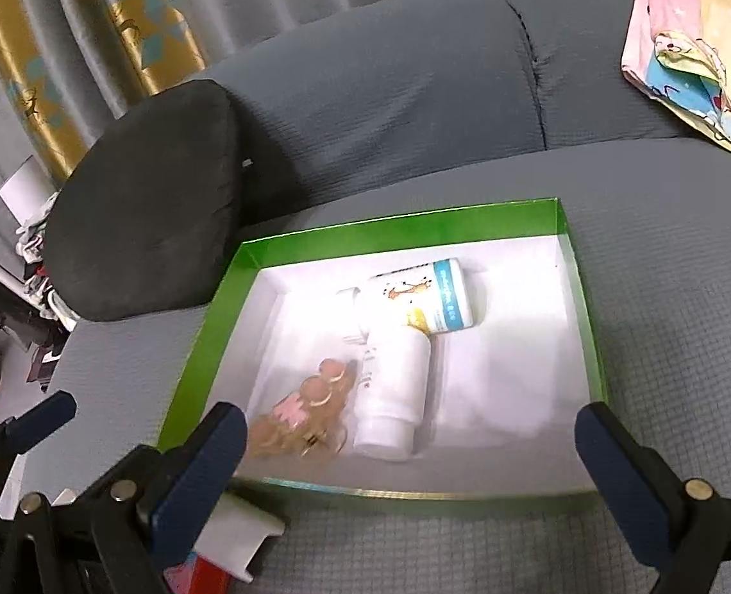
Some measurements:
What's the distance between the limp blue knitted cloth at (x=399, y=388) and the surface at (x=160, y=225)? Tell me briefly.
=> I can't spot any limp blue knitted cloth.
At which pixel can you see a plain bottle, and how far away, in centimetres?
=> (x=391, y=394), 24.0 centimeters
The surface at (x=631, y=158) vs the surface at (x=370, y=286), which is nearer the lens? Use a full sentence.
=> Measured from the camera, the closer of the surface at (x=631, y=158) and the surface at (x=370, y=286) is the surface at (x=370, y=286).
